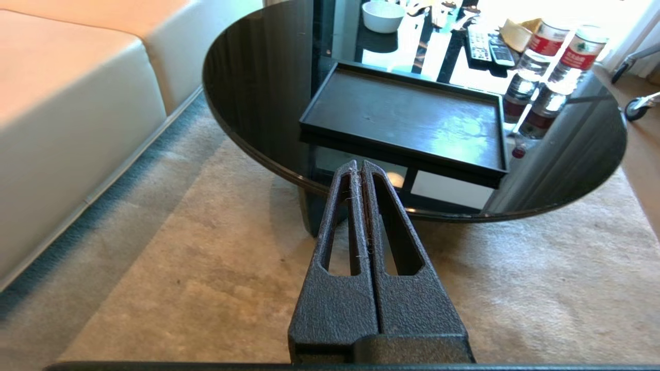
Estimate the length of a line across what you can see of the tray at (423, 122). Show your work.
Physical size ≈ 36.8 cm
Edge pixels: (314, 96), (505, 143)
Size in the image = √((505 − 314)² + (143 − 96)²) = 197 px
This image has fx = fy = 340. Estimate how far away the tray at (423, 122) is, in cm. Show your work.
Depth = focal length × physical size / size in the image = 340 × 36.8 / 197 = 63.5 cm
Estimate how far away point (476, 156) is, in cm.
57.9
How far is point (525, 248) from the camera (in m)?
0.994
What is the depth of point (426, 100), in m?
0.692
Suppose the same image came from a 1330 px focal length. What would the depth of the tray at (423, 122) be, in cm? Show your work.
Depth = focal length × physical size / size in the image = 1330 × 36.8 / 197 = 248.4 cm
